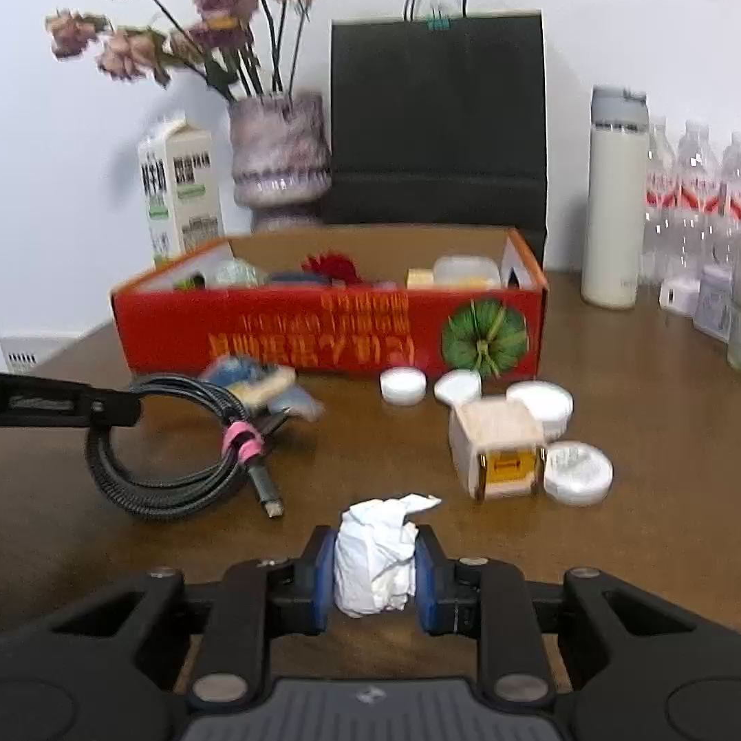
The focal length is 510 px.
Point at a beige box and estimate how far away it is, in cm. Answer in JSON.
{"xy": [495, 437], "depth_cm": 23.0}
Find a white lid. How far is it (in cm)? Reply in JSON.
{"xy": [578, 471], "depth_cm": 24.0}
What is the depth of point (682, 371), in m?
0.357
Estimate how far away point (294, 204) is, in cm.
59.4
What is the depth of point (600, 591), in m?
0.081
